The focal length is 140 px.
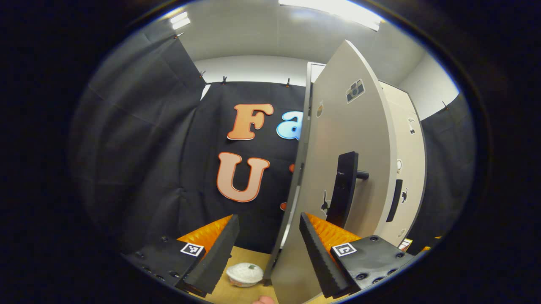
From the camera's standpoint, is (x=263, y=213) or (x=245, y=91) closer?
(x=263, y=213)

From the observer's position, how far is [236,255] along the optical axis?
1.978 ft

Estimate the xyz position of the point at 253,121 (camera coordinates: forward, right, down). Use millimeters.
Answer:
(854, -107, -245)

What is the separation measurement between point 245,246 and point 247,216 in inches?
10.54

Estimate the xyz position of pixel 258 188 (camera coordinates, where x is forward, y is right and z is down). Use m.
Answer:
(0.745, -0.064, 0.218)

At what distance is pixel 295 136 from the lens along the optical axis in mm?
814

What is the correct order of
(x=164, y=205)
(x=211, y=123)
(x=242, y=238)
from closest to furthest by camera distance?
(x=164, y=205) → (x=242, y=238) → (x=211, y=123)

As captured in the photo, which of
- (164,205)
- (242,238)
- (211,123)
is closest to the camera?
(164,205)

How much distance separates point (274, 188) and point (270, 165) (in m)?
0.15

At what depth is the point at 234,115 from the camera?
88.3 centimetres

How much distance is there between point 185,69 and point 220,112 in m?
0.51

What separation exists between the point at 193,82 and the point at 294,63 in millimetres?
1600

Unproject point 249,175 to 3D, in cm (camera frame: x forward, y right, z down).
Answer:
(76.5, -11.6, 13.5)

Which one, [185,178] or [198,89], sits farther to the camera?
[198,89]

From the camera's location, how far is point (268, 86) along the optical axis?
960mm

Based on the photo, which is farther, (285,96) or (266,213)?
(285,96)

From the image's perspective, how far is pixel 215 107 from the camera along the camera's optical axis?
92.3 centimetres

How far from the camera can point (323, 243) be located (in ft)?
0.25

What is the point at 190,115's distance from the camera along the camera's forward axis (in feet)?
2.60

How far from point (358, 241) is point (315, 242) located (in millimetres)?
34

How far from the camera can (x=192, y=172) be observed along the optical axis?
751mm

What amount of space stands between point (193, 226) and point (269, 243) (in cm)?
52.2

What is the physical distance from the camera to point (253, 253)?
2.121 feet
